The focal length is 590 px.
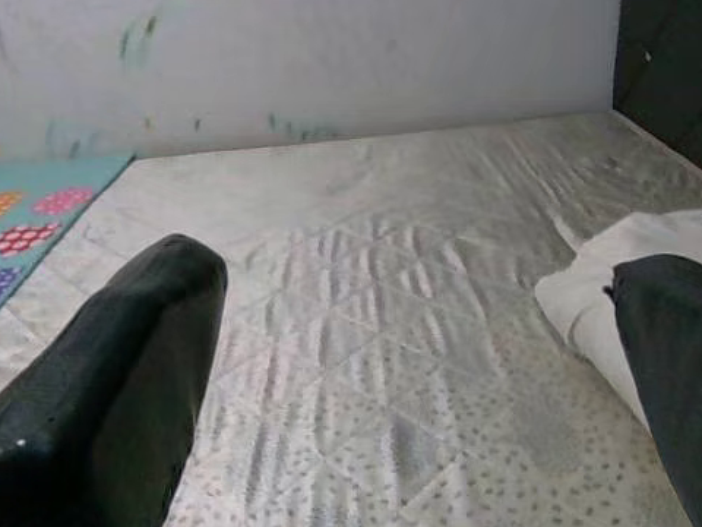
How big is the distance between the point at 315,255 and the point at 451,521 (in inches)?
20.21

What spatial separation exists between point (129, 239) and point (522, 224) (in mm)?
694

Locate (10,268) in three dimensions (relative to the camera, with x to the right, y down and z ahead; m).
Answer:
(-0.582, 0.008, 1.046)

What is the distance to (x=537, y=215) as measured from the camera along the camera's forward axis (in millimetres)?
996

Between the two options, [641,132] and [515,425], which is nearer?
[515,425]

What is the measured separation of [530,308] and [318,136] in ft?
2.711

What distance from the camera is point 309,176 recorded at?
4.091ft

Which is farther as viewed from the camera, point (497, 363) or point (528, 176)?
point (528, 176)

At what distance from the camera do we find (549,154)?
3.937ft

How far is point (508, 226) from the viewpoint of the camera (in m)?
0.978

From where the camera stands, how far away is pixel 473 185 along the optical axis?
1123mm

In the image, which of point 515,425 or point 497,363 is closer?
point 515,425

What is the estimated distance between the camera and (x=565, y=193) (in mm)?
1051

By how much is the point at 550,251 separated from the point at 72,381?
0.900 m

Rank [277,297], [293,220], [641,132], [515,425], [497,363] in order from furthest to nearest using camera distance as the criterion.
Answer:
[641,132] > [293,220] > [277,297] > [497,363] > [515,425]

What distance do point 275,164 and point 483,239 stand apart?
564 millimetres

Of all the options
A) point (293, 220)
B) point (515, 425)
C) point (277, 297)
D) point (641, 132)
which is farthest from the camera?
point (641, 132)

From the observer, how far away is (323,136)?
145.2cm

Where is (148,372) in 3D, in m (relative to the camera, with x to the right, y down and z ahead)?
(-0.023, 0.013, 0.071)

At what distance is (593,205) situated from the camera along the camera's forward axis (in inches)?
39.50

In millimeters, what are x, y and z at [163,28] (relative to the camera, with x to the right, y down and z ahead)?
(-421, -528, 1340)

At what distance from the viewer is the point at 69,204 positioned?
1.252 metres

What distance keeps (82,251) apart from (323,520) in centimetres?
73.7
